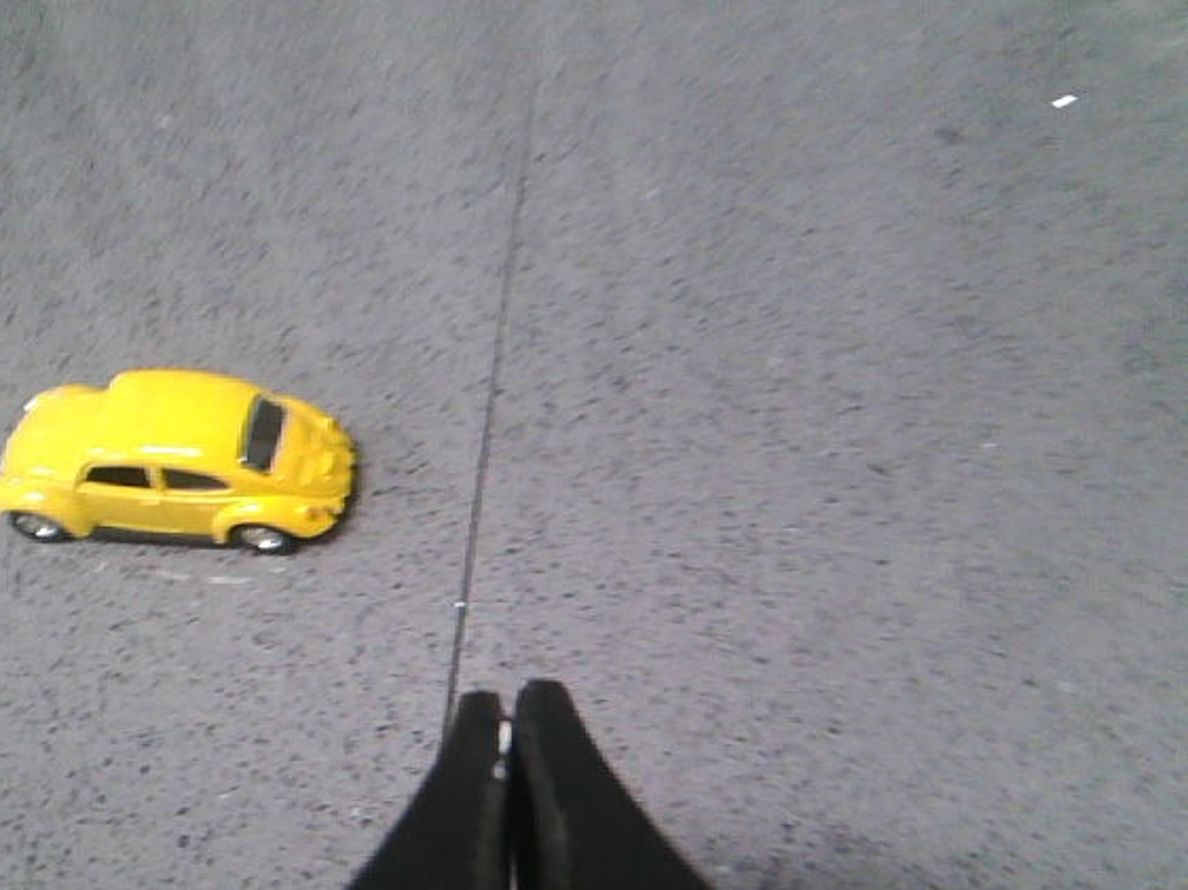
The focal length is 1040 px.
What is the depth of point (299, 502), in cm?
30.2
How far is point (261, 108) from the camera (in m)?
0.44
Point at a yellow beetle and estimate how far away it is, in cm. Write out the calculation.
Location: (170, 453)
Edge pixels: (5, 449), (351, 468)
Size in pixels = sqrt((351 - 5)^2 + (468 - 449)^2) = 347 px
Real size ≈ 10.2 cm
Distance = focal length * real size / size in pixels = 1040 * 10.2 / 347 = 30.6 cm
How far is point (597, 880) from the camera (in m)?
0.08
